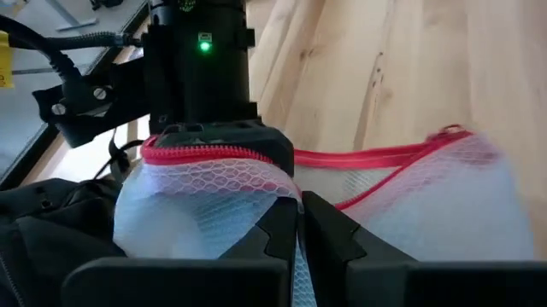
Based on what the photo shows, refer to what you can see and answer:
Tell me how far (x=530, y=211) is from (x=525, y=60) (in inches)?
6.11

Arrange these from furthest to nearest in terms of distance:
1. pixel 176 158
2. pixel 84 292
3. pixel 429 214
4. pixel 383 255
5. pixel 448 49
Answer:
pixel 448 49, pixel 429 214, pixel 176 158, pixel 383 255, pixel 84 292

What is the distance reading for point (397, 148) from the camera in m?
0.250

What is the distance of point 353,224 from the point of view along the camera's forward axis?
0.076 m

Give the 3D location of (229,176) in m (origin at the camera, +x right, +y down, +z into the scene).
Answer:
(-0.018, 0.008, 0.109)

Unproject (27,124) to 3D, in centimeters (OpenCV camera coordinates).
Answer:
(-209.9, -25.8, 231.6)

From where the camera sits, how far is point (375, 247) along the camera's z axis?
6.3 cm

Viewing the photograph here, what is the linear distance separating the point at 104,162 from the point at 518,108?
47.7cm

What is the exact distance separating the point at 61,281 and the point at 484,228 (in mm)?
285

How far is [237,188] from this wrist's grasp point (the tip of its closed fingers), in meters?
0.026

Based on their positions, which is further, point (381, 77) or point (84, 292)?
point (381, 77)

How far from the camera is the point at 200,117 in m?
0.159

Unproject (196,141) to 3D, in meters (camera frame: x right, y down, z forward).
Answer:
(-0.033, -0.006, 0.115)

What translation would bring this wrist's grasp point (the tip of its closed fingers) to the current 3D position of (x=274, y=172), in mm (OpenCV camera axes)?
(-10, -12, 1)

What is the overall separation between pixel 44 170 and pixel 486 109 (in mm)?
577

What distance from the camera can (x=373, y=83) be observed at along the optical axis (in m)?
0.306

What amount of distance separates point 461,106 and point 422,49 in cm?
9.0

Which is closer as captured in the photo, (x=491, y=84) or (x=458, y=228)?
(x=458, y=228)

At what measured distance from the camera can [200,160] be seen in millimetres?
107

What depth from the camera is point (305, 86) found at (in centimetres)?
33.7

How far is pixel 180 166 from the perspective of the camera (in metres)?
0.107

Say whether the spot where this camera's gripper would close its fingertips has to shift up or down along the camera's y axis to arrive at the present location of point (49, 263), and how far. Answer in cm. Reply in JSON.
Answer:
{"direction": "down", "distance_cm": 5.4}

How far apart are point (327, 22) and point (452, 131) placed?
236 millimetres

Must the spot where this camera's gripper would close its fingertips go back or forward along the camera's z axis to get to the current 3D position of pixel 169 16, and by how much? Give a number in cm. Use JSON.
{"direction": "forward", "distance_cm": 4.1}

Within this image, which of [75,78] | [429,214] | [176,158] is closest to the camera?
[176,158]

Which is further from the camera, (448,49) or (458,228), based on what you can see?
(448,49)

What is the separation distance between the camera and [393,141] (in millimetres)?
261
